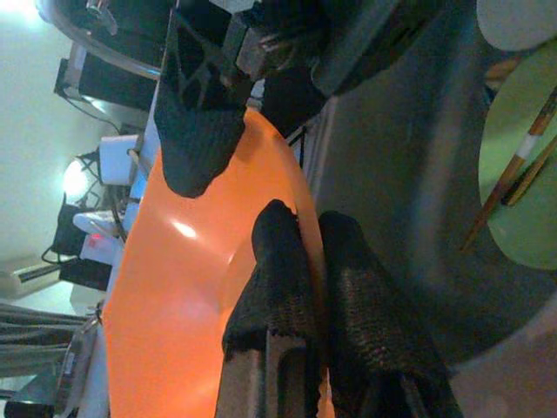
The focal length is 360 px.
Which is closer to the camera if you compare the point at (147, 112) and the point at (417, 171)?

The point at (417, 171)

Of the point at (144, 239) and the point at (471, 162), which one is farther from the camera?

The point at (471, 162)

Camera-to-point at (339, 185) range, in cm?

About 45.6 centimeters

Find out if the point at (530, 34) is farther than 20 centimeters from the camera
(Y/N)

Y

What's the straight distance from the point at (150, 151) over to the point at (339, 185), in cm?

About 25.6 centimeters

